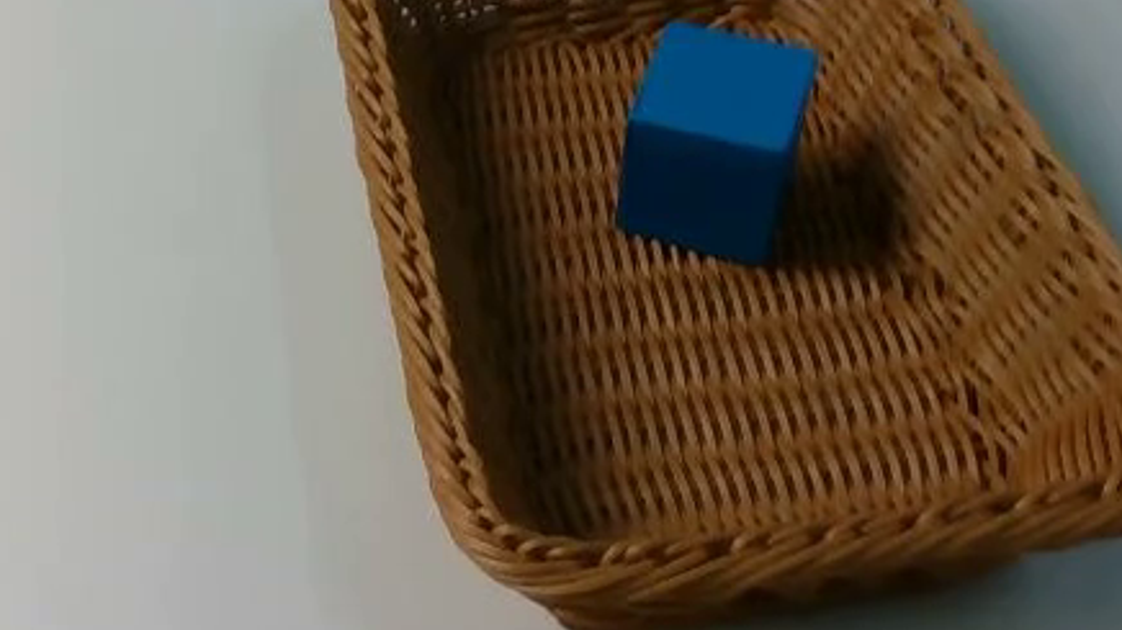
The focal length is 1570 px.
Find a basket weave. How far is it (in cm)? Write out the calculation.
Position in the image: (670, 435)
Edge pixels: (389, 291), (1051, 153)
Span in the image = √((1051 − 389)² + (291 − 153)²) = 676 px
Real span ≈ 19.5 cm
Distance from the camera = focal length × real span ÷ span in the image = 1570 × 19.5 ÷ 676 = 45.3 cm
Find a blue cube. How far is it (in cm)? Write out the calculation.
Position in the image: (721, 101)
Edge pixels: (686, 245), (737, 36)
Span in the image = √((737 − 686)² + (245 − 36)²) = 215 px
Real span ≈ 6.8 cm
Distance from the camera = focal length × real span ÷ span in the image = 1570 × 6.8 ÷ 215 = 49.7 cm
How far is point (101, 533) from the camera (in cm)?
46.2
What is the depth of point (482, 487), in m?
0.389
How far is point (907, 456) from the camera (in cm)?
45.9
